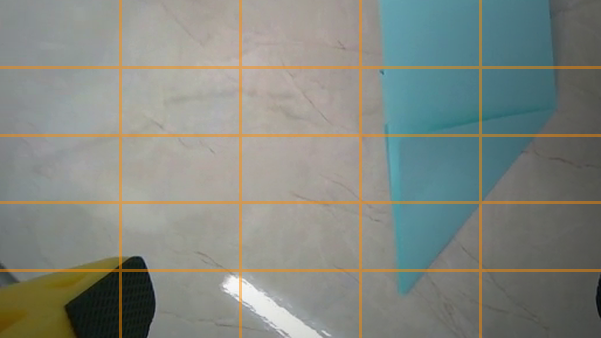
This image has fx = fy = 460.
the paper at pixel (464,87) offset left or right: 2.0 in to the right
